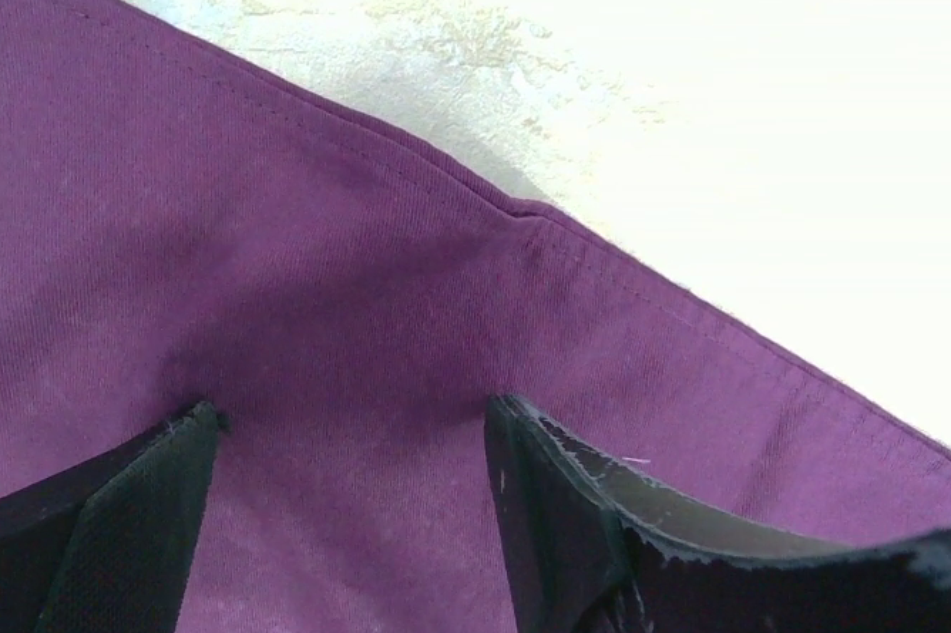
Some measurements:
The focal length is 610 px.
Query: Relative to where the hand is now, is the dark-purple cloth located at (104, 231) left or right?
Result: Hmm, left.
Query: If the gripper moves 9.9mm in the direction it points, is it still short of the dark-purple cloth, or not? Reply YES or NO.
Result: YES
